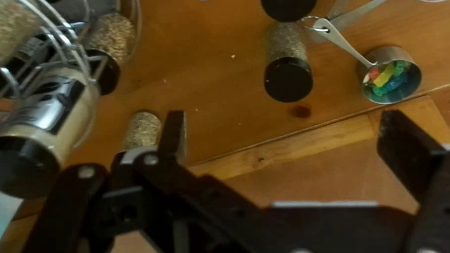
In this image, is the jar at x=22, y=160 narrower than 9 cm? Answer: Yes
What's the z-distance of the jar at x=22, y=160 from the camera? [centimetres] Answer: 22.4 cm
